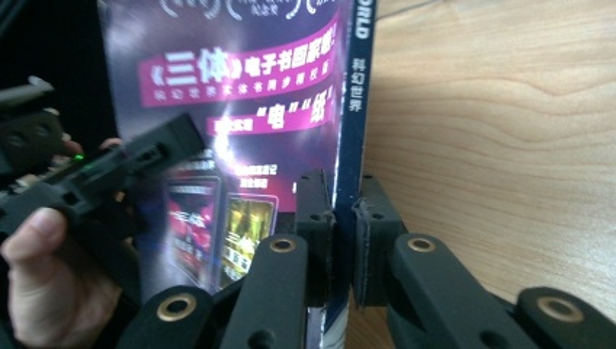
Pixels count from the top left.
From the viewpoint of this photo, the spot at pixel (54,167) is 20.9 centimetres away.
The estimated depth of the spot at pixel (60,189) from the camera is 16.1 centimetres.
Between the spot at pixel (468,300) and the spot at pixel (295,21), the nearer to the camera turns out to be the spot at pixel (468,300).
